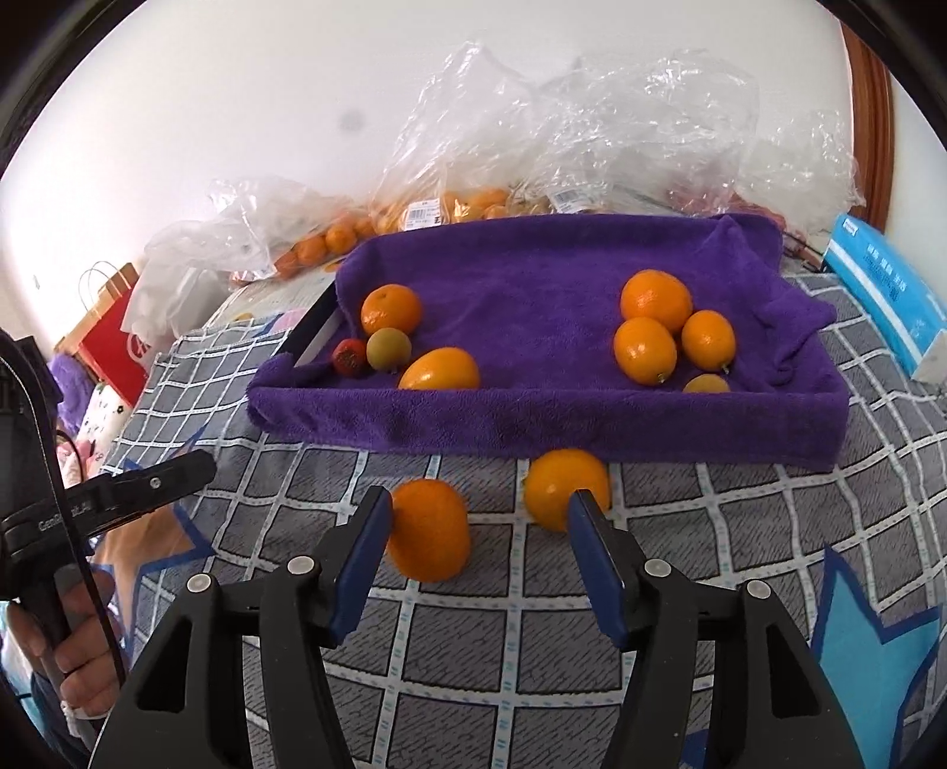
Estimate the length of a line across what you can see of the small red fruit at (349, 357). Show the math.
Actual size: about 2.4 cm
Edge pixels: (349, 338), (349, 377)
Apparent size = 377 - 338 = 39 px
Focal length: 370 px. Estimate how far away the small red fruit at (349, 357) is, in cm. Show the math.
Distance from the camera = focal length * actual size / apparent size = 370 * 2.4 / 39 = 22.8 cm
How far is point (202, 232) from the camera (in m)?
0.286
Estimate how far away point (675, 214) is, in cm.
28.0
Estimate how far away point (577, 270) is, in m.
0.264
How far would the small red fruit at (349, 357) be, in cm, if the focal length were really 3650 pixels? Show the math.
Distance from the camera = focal length * actual size / apparent size = 3650 * 2.4 / 39 = 224.6 cm
